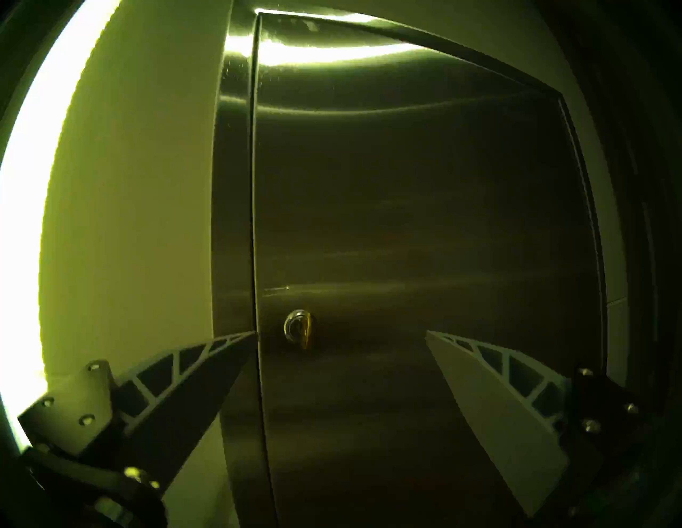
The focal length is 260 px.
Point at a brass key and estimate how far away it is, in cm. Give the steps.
Pixel: (305, 331)
Edges: (297, 344), (298, 309)
Apparent size = √((298 - 297)² + (344 - 309)²) = 35 px
Real size ≈ 2.2 cm
Distance from the camera = focal length · real size / apparent size = 260 · 2.2 / 35 = 16.3 cm
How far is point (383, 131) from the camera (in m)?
0.195
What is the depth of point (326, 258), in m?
0.173
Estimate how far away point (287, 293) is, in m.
0.162
